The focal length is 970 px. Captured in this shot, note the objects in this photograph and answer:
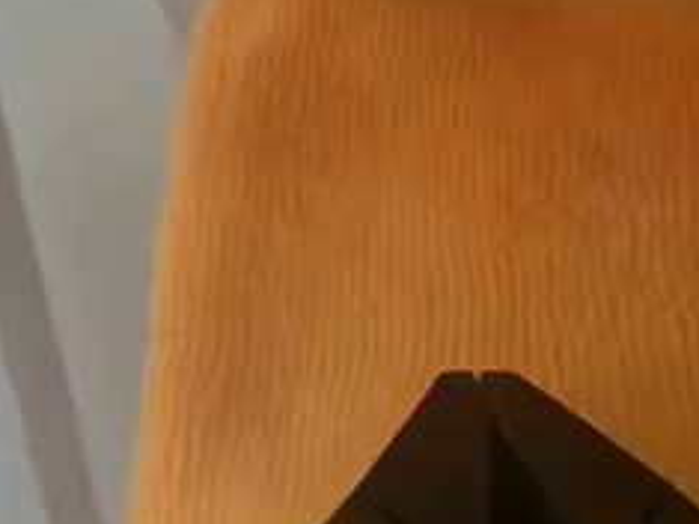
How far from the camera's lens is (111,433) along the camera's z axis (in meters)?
0.160

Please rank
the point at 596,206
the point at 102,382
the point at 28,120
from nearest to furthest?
the point at 596,206 → the point at 102,382 → the point at 28,120

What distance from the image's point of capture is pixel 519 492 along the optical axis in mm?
81

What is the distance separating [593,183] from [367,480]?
0.219 feet

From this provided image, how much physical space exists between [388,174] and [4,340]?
0.085 meters

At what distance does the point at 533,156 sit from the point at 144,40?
0.366ft

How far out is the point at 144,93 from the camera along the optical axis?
0.664 ft

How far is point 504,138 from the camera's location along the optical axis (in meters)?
0.136

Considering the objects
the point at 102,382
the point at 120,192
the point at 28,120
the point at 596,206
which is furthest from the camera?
the point at 28,120

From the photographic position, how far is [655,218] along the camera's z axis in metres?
0.124

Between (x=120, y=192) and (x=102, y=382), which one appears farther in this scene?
(x=120, y=192)

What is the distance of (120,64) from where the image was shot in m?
0.211

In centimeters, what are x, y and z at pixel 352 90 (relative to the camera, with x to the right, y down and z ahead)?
(0.1, -2.6, 14.4)

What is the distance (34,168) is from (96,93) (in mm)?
21

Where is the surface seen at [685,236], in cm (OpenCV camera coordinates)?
(4.3, -0.3, 12.2)

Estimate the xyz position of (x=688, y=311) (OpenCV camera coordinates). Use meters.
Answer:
(0.042, 0.006, 0.118)

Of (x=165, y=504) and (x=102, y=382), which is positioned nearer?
(x=165, y=504)

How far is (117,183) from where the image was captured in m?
0.191

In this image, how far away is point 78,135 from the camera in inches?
8.02

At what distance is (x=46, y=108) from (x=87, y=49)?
0.056 ft

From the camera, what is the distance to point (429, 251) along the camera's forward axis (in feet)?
0.436

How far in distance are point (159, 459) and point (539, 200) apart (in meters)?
0.064

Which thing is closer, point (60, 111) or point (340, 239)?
point (340, 239)
